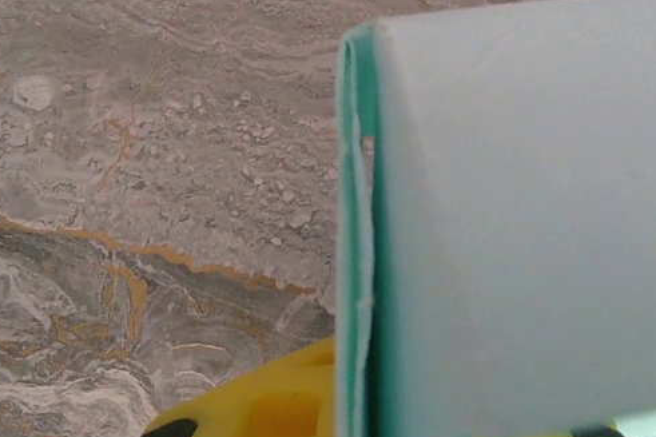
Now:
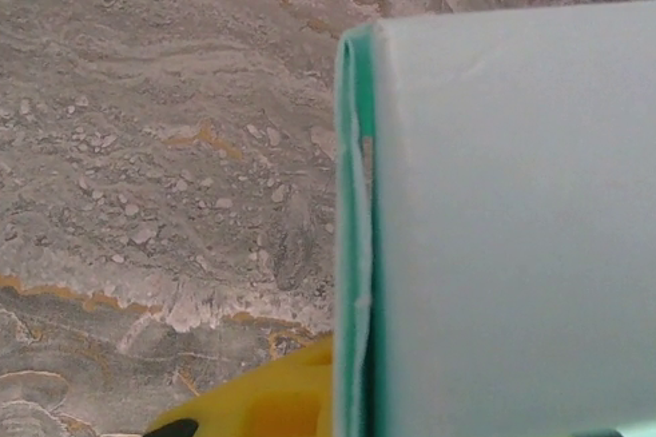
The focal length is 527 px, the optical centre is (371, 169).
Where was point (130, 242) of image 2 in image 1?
[286, 226]
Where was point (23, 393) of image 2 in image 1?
[193, 364]
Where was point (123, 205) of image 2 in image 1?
[281, 191]
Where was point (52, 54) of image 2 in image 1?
[221, 54]
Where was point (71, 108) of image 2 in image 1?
[236, 102]
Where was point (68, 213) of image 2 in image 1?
[233, 197]
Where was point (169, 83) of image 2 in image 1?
[320, 79]
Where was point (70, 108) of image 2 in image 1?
[235, 102]
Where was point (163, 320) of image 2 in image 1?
[317, 301]
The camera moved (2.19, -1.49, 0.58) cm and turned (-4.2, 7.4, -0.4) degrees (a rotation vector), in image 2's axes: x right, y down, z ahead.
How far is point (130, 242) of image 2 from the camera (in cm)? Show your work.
In image 1: (286, 226)
Lens distortion: small
With the camera's turn undone = (286, 226) rotated by (4.2, -7.4, 0.4) degrees = (215, 187)
Disparity in x = 215 - 130 = 85 px
Pixels from centre = 215 - 371 = -156 px
Depth = (focal length × move right - pixels from centre × move ahead) / disparity = (527 × 2.19 - (-156) × 0.58) / 85 = (1154.13 - (-90.48)) / 85 = 1244.61 / 85 = 14.6 cm
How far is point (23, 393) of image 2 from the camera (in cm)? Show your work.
In image 1: (193, 364)
Lens distortion: small
With the camera's turn undone = (193, 364) rotated by (4.2, -7.4, 0.4) degrees = (118, 329)
Disparity in x = 118 - 23 = 95 px
Pixels from centre = 118 - 371 = -253 px
Depth = (focal length × move right - pixels from centre × move ahead) / disparity = (527 × 2.19 - (-253) × 0.58) / 95 = (1154.13 - (-146.74)) / 95 = 1300.87 / 95 = 13.7 cm
